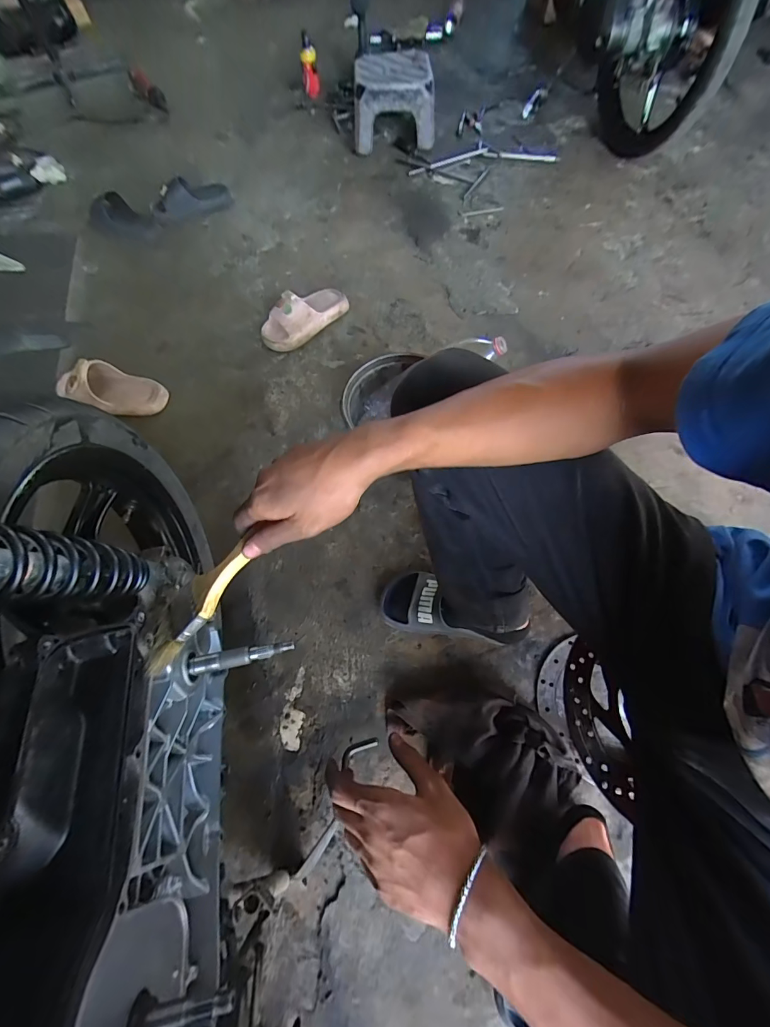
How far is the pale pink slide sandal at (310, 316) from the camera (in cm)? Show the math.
Endpoints: (263, 344), (336, 289)
True size ≈ 22.8 cm
Size in the image = √((336 − 263)² + (344 − 289)²) = 91 px
Focal length ≈ 390 px
Distance from the camera = focal length × true size ÷ size in the image = 390 × 22.8 ÷ 91 = 97.7 cm
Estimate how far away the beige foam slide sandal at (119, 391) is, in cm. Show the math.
Endpoints: (64, 373), (165, 408)
True size ≈ 24.4 cm
Size in the image = √((165 − 64)² + (408 − 373)²) = 107 px
Distance from the camera = focal length × true size ÷ size in the image = 390 × 24.4 ÷ 107 = 88.9 cm
